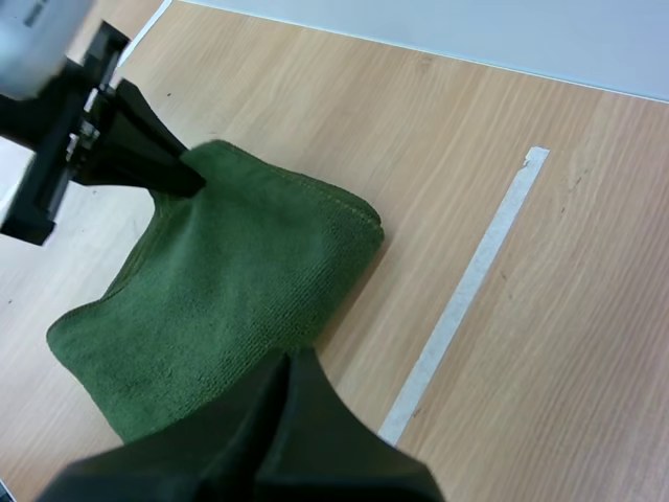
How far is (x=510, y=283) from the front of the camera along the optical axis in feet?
0.801

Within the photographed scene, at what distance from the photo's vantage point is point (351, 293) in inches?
10.65

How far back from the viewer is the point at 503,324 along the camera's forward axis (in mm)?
237

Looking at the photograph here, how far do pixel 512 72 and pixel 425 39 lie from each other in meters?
0.077

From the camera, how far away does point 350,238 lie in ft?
0.814

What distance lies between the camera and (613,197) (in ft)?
0.806

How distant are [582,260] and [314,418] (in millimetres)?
222

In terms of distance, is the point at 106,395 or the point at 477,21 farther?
the point at 477,21

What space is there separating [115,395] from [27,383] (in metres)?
0.125

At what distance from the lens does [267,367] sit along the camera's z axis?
0.098 m

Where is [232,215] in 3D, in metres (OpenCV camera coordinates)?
(-0.074, -0.027, 0.281)

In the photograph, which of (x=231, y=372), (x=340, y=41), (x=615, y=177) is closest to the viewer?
(x=231, y=372)

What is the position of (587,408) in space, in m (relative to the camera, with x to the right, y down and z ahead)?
(0.130, 0.081, 0.210)

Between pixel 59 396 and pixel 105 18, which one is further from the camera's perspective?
pixel 105 18

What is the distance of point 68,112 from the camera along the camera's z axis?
23.1 centimetres

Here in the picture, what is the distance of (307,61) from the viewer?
364 millimetres

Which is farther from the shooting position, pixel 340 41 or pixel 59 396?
pixel 340 41

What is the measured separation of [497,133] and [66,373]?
1.213ft

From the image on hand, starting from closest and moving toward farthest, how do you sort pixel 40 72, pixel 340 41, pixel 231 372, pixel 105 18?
1. pixel 40 72
2. pixel 231 372
3. pixel 340 41
4. pixel 105 18

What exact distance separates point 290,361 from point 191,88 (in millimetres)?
372

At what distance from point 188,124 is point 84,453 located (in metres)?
0.281

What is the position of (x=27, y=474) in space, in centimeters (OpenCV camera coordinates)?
(-22.3, 15.7, 28.8)

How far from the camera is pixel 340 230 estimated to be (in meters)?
0.248
